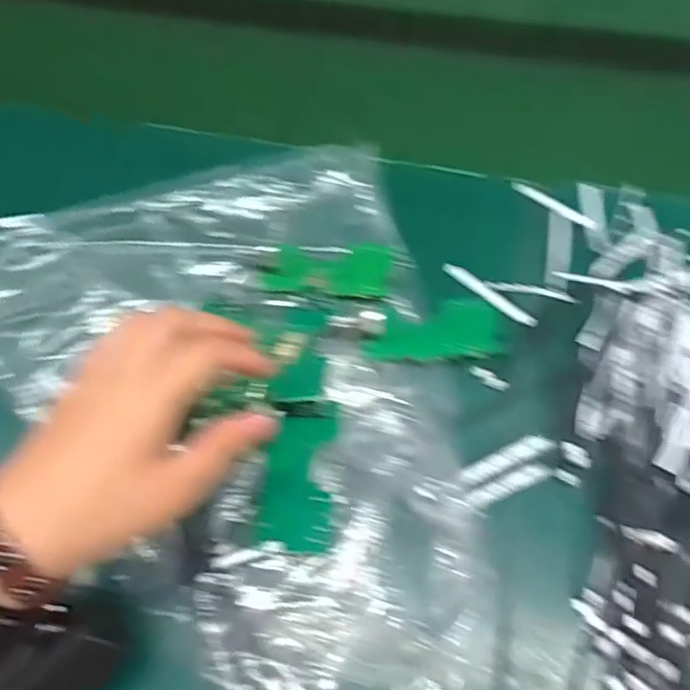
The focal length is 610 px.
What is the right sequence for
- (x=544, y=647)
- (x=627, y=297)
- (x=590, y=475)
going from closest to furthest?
(x=544, y=647)
(x=590, y=475)
(x=627, y=297)

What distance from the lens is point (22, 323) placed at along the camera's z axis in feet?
1.192

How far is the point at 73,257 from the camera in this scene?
1.272 feet

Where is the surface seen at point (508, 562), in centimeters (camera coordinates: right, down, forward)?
(8.3, 11.0, 30.9)

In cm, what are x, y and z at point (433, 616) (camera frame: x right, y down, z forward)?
(4.1, 12.5, 27.9)

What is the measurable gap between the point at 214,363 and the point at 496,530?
0.170 meters

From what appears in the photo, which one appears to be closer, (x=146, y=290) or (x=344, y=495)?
(x=344, y=495)

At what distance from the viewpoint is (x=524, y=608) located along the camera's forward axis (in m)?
0.298

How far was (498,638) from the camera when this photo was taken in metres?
0.291

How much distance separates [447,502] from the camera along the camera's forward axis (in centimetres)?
30.0

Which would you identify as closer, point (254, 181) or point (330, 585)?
point (330, 585)

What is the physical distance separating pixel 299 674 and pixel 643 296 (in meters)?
0.293

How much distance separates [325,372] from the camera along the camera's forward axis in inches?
13.60

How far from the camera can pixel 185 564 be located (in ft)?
1.000

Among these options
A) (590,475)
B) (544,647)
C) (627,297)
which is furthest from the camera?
(627,297)

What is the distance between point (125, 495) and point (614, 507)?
0.785 feet

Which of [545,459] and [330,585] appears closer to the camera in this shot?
[330,585]

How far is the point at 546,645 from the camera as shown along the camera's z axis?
0.290 meters

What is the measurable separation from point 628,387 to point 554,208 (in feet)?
0.450

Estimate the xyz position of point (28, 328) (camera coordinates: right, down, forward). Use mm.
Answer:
(-189, -10, 362)

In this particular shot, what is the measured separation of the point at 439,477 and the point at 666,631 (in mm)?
124

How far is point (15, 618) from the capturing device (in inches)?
8.80

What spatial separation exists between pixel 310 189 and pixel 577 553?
27.5 cm
